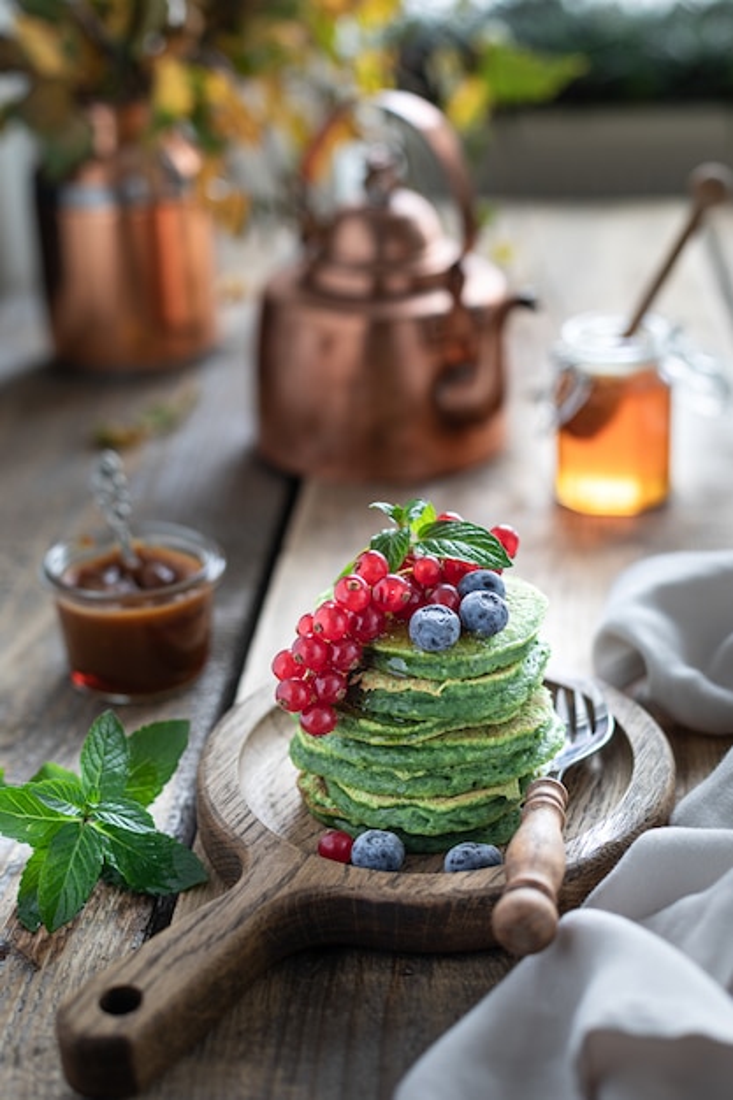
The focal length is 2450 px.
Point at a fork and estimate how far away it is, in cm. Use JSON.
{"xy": [545, 826], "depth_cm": 81.7}
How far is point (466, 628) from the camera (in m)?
0.853
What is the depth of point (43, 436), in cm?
126.4
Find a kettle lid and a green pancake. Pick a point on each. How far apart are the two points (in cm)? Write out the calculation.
Kettle lid: pixel (382, 241), depth ≈ 116.1 cm
Green pancake: pixel (438, 756), depth ≈ 84.7 cm
Difference across the image ≈ 21.8 cm
Depth difference = 116.1 - 84.7 = 31.4 cm
Straight-line distance = √(difference across the image² + depth difference²) = √(21.8² + 31.4²) = 38.2 cm
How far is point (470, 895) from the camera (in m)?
0.823
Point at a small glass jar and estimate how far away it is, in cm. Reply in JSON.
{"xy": [612, 415], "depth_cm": 111.3}
